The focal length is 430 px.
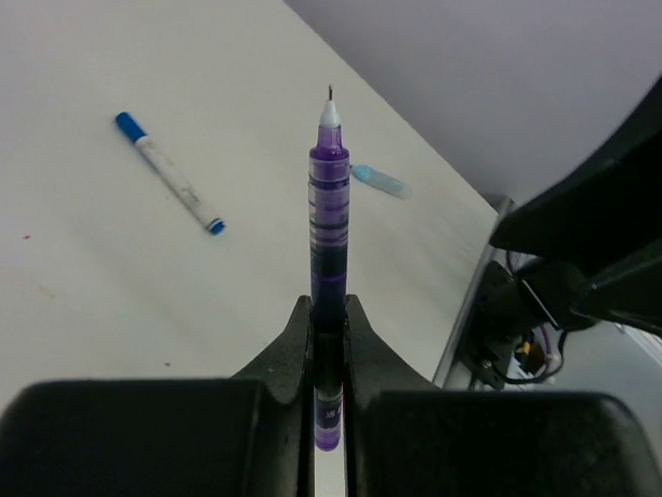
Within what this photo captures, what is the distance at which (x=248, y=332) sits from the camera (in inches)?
14.19

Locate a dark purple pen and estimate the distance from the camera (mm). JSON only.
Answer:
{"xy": [329, 250], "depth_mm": 106}

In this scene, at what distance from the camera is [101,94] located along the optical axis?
407 millimetres

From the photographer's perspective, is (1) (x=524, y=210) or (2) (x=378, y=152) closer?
(1) (x=524, y=210)

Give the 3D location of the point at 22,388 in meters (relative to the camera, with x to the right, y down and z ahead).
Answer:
(-0.191, 0.087, 0.261)

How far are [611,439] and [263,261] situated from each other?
385mm

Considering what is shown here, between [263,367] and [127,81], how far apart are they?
443mm

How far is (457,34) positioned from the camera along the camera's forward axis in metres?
0.665

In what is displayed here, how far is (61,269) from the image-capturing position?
0.308 metres

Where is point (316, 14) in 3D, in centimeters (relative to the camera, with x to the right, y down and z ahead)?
(-2.6, -41.4, 74.9)

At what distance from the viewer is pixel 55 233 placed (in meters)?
0.319

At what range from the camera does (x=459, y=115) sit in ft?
2.395

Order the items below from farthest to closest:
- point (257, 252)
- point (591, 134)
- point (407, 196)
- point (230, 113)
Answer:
point (591, 134)
point (407, 196)
point (230, 113)
point (257, 252)

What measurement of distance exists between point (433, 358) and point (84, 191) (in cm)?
37.3

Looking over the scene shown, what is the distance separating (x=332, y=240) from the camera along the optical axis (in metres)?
0.104

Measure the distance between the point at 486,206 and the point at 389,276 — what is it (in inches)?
12.09

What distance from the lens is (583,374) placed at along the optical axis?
1.975ft

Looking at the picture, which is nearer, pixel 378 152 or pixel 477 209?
pixel 378 152
